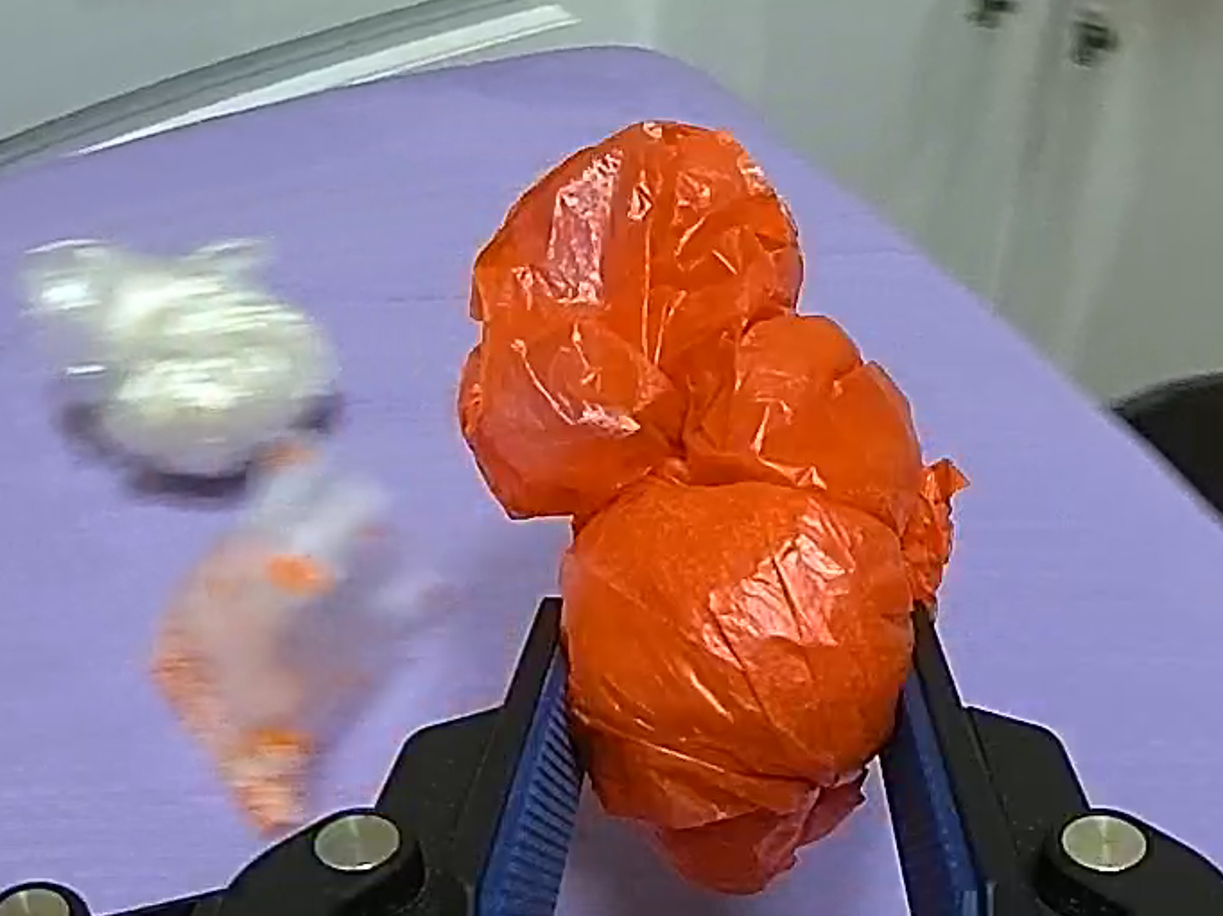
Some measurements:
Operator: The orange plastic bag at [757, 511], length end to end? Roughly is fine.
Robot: about 86 mm
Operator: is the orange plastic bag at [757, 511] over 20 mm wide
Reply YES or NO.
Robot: YES
